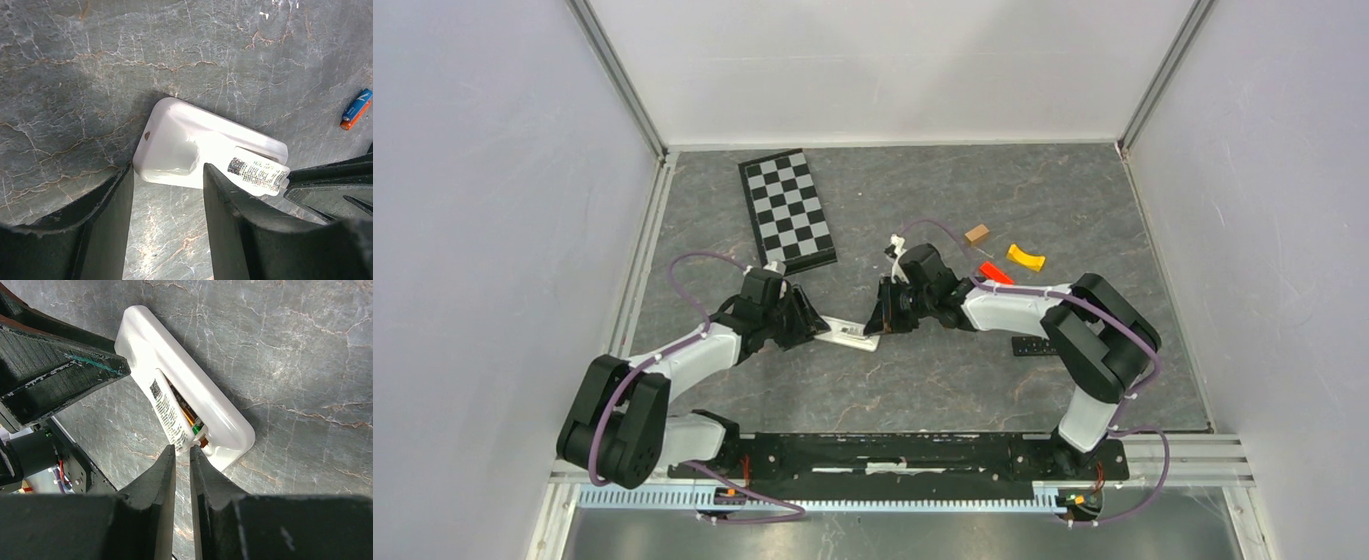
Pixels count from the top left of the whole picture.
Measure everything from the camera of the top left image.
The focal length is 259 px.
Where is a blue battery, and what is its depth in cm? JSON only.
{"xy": [356, 109], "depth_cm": 28.1}
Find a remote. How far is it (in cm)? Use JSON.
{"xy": [182, 142], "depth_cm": 14.3}
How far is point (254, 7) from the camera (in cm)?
15.8
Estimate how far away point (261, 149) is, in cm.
18.3
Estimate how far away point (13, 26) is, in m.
0.096
